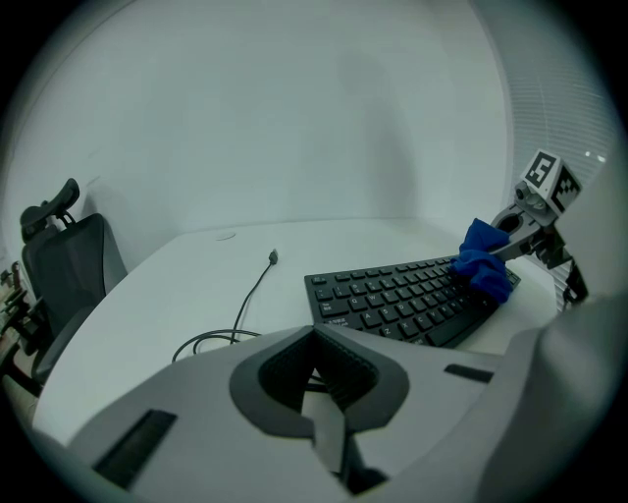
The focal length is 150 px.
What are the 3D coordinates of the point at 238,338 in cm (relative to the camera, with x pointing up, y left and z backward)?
(-8.3, 7.3, -12.2)

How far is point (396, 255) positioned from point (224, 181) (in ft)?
1.61

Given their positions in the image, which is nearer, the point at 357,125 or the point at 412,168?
the point at 357,125

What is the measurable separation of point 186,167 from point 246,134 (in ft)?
0.67

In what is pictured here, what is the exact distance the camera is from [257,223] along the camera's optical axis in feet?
1.47

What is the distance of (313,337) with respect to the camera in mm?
93

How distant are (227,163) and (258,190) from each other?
0.12m

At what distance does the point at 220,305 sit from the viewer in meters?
0.16

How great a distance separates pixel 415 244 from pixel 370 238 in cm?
11.2

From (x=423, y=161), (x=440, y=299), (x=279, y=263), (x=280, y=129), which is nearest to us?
(x=440, y=299)

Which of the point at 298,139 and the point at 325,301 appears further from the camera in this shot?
the point at 298,139

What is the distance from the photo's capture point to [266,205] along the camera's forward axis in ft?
1.43

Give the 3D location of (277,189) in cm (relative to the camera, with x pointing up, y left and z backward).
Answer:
(19.2, 11.2, -42.0)

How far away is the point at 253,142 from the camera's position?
34.9 cm

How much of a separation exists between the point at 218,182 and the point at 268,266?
34.3 centimetres

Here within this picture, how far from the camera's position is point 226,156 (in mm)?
346

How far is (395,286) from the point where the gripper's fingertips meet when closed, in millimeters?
102

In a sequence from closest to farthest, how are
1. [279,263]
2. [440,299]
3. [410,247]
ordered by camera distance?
[440,299], [279,263], [410,247]

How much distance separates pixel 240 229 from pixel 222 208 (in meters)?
0.09

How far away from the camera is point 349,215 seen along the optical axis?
0.50 m

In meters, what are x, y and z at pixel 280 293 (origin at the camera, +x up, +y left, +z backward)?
(-0.052, 0.043, -0.182)

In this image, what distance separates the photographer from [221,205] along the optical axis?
0.40m

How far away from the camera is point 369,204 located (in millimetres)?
498

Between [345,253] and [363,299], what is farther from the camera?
[345,253]

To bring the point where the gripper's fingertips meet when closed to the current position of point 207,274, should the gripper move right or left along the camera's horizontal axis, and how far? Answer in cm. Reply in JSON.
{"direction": "left", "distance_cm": 18.4}

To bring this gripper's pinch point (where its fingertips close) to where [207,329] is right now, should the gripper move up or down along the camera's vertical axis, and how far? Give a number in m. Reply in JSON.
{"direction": "down", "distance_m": 0.028}

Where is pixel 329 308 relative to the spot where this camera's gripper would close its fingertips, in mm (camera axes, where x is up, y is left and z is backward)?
(0, -6, -23)
